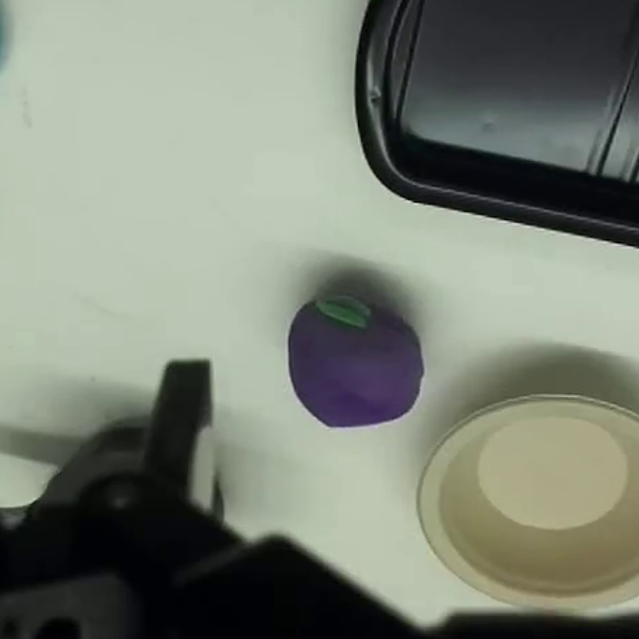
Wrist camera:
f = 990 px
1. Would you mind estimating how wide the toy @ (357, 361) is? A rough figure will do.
about 7 centimeters
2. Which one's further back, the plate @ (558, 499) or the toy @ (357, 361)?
the plate
